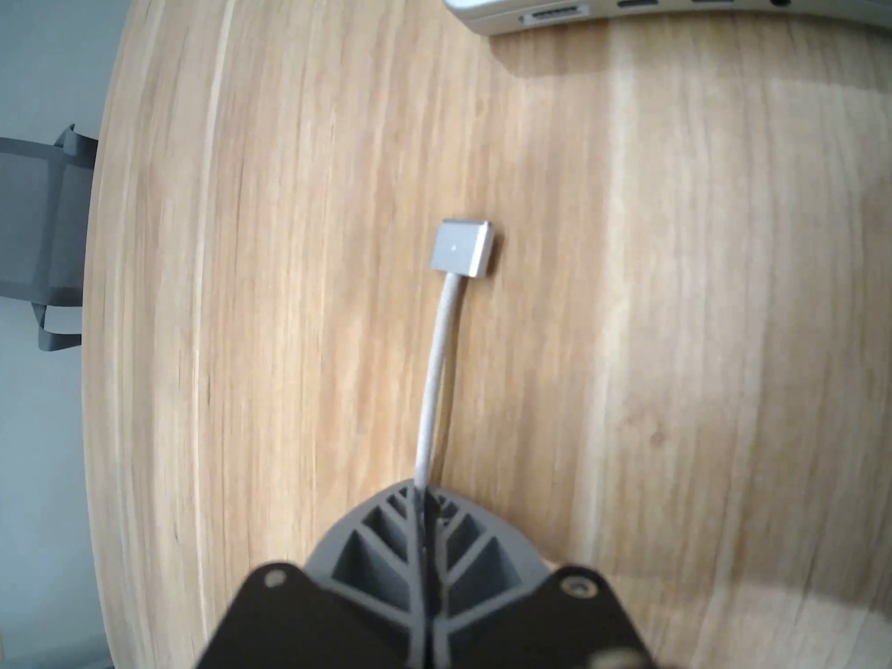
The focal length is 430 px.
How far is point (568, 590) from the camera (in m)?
0.071
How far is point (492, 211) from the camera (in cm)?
10.5
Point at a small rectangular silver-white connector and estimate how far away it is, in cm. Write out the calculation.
Position in the image: (464, 243)
Edges: (456, 273), (468, 220)
Size in pixels = sqrt((468 - 456)**2 + (273 - 220)**2) = 54 px
Physical size ~ 1.3 cm
Depth = focal length * physical size / size in pixels = 430 * 1.3 / 54 = 10.4 cm
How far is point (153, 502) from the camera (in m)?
0.267
